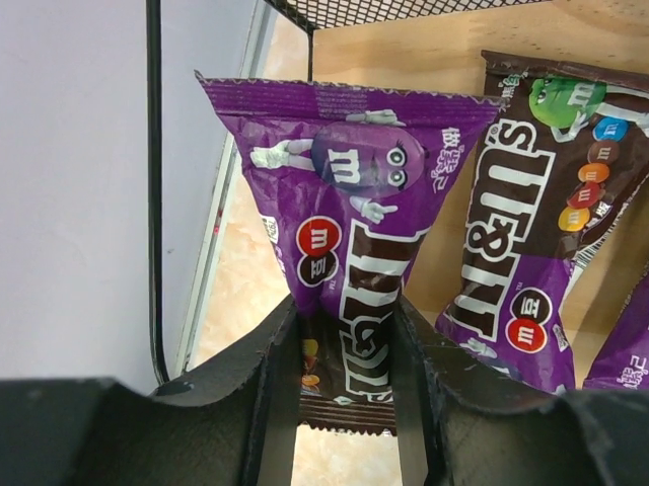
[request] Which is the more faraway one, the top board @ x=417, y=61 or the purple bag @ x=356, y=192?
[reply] The top board.
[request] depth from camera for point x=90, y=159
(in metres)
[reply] ~0.338 metres.
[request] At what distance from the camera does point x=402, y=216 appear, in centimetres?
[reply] ~10.1 centimetres.
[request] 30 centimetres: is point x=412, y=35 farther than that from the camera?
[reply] No.
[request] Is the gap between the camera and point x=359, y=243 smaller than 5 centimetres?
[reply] No.
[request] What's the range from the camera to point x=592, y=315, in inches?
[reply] ~5.6 inches.
